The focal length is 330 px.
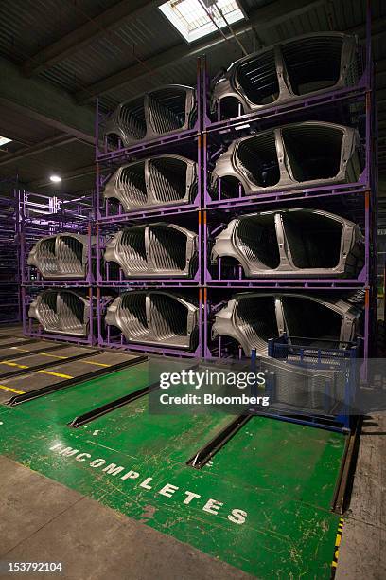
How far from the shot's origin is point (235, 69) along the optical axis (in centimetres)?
576

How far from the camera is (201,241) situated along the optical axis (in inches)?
247

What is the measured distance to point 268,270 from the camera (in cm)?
545

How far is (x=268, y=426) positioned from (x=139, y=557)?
6.76 ft

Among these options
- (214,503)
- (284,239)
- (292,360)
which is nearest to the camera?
(214,503)

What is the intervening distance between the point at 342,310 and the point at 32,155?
13694mm

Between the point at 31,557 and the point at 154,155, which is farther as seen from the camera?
the point at 154,155

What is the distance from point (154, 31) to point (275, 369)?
7.54m

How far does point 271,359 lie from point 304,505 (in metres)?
1.50

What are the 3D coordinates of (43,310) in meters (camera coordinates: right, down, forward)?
(-4.10, 0.56, 9.04)

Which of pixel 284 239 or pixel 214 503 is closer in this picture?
pixel 214 503

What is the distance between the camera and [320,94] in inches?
199

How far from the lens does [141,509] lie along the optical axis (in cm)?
233

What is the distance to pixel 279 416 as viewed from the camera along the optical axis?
3.76m

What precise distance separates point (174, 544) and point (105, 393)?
2.96 m

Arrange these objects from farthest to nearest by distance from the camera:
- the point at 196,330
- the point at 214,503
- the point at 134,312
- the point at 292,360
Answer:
the point at 134,312 > the point at 196,330 > the point at 292,360 > the point at 214,503

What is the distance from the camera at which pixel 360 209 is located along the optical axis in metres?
6.27

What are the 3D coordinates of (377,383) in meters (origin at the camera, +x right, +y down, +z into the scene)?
(2.77, 1.40, 4.96)

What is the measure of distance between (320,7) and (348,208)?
4.06 m

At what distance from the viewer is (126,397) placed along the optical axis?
4.45 m

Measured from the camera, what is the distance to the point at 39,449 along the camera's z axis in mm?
3180

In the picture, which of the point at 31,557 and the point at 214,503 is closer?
the point at 31,557

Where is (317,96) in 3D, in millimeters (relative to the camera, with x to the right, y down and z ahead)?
(1906, -2965, 5070)
